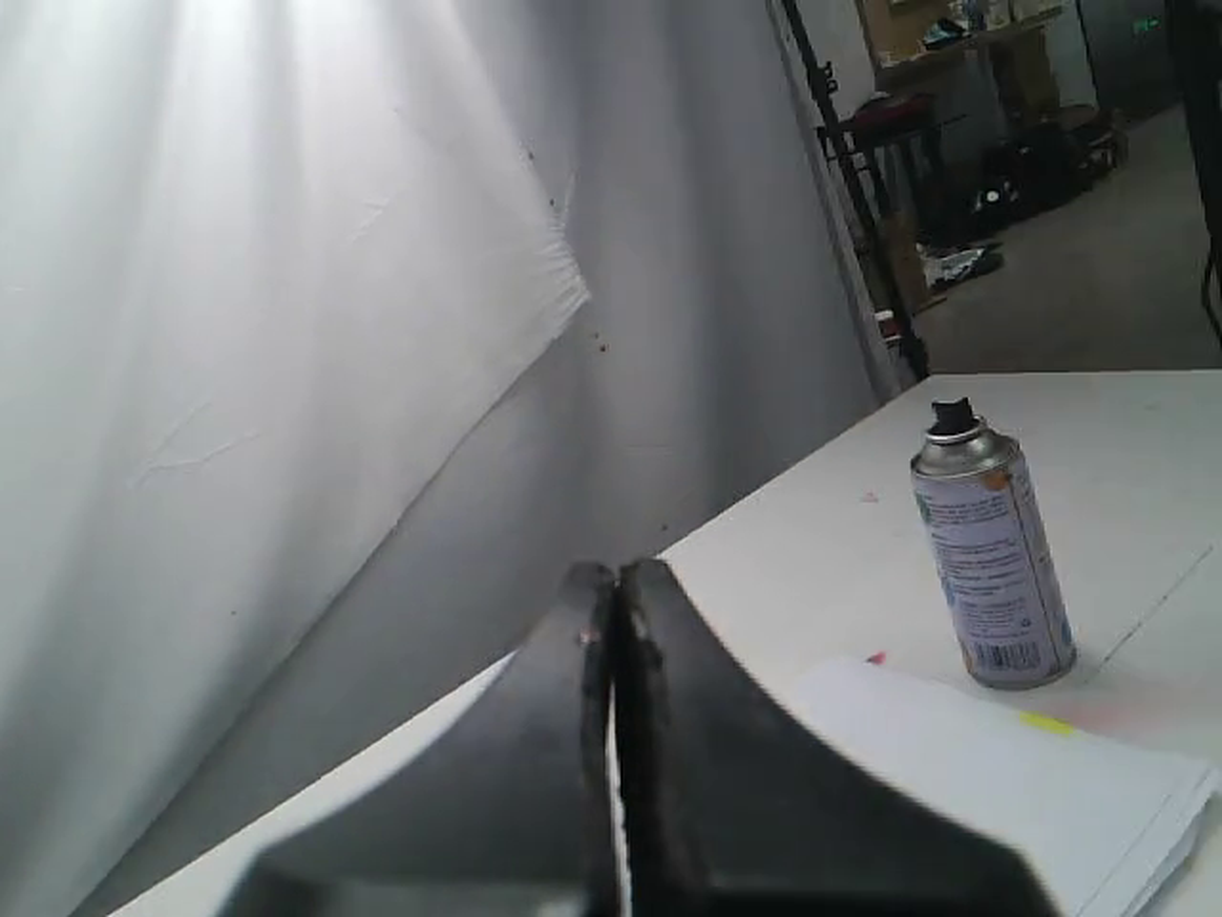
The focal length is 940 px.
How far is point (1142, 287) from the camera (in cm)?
343.6
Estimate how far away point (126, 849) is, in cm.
84.6
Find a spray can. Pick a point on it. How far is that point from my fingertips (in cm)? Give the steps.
Where the fingertips would meet: at (621, 666), depth ≈ 12.0 cm
Spray can: at (991, 558), depth ≈ 50.4 cm
Ahead = object depth - fingertip depth = 50.4 - 12.0 = 38.4 cm
Right of the fingertips ≈ 20.3 cm
Down from the fingertips ≈ 4.5 cm
Total distance = √(ahead² + right² + down²) = √(38.4² + 20.3² + 4.5²) = 43.7 cm
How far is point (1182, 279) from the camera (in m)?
3.343
